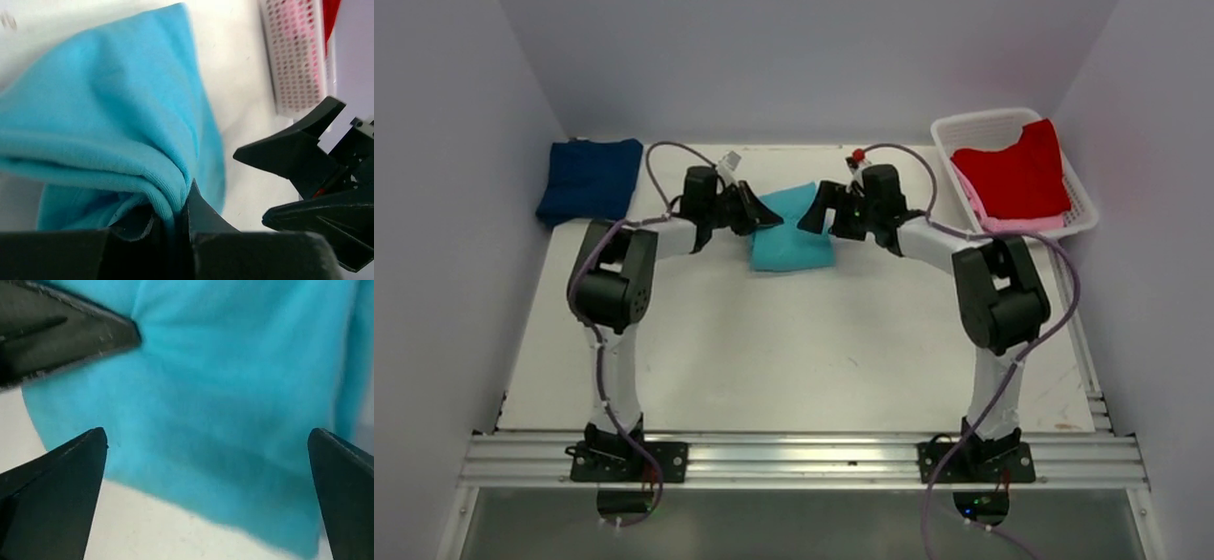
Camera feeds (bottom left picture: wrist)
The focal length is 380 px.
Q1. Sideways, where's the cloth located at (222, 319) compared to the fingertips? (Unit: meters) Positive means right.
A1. 0.007

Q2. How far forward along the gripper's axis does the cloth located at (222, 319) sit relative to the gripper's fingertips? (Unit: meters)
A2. 0.058

